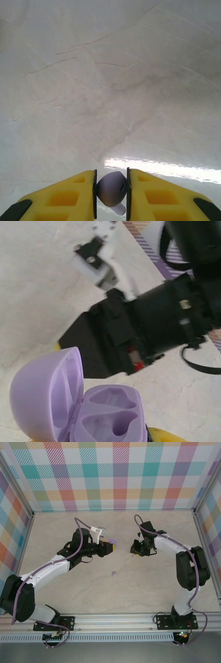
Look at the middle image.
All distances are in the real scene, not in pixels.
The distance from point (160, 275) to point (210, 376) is 261 mm.
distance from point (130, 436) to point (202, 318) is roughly 165 mm
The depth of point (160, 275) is 645 mm.
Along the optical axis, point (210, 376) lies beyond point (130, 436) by 485 mm.
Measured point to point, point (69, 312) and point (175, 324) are 220 mm apart.
